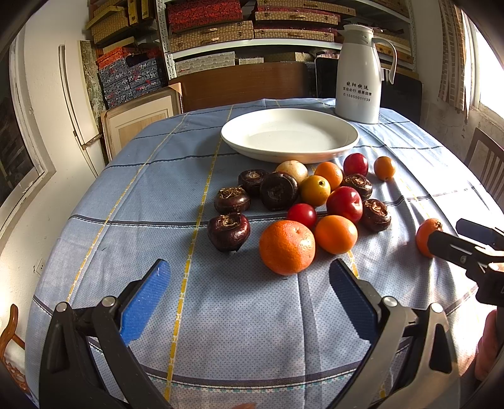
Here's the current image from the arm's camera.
Question: Claim one: the dark chestnut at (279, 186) sits left of the white thermos jug. Claim two: the dark chestnut sits right of the white thermos jug. Which claim is true, the second claim or the first claim?
Answer: the first claim

Question: If I stand where the camera is, which way do I move my hand to go from the white thermos jug to the dark chestnut, right or left?
Answer: left

Question: Would the white thermos jug need a longer hook than the tangerine at (286, 243) to pull it in to the camera?
Answer: yes

